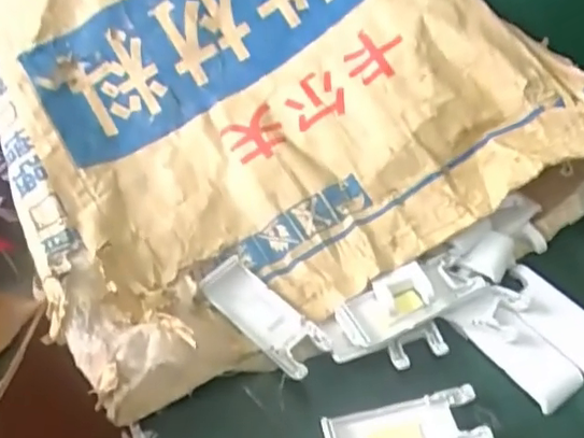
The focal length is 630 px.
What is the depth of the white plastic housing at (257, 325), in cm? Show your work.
Edge pixels: (204, 277), (307, 374)
Real size: about 10.5 cm
Size in pixels = sqrt((307 - 204)^2 + (374 - 277)^2) = 141 px
Distance = focal length * real size / size in pixels = 630 * 10.5 / 141 = 46.9 cm
